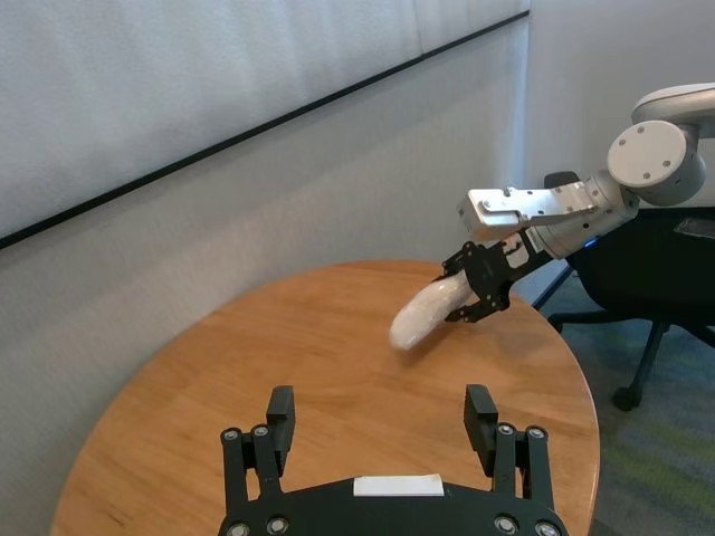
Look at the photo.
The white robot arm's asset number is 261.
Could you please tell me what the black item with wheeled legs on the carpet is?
An office chair

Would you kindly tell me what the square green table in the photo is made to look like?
The table is not square and green; it has a rounded edge and an orange-brown wood look.

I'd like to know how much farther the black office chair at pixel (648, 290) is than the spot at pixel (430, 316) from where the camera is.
~18.6 inches

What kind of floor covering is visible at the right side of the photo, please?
Grey carpet with greenish streaks

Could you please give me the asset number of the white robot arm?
The white robot arm's asset number is 261.

